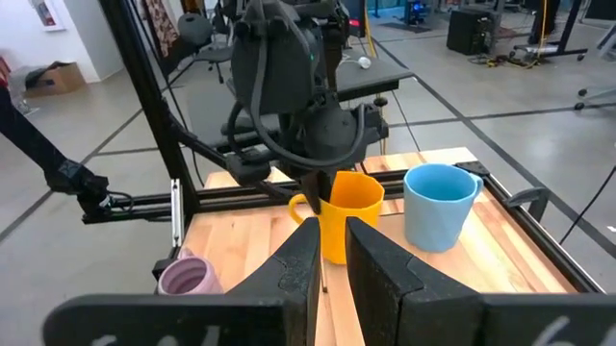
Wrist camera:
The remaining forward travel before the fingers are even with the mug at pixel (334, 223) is 243 mm.
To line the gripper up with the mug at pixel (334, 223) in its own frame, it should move 25 mm right and 134 mm down.
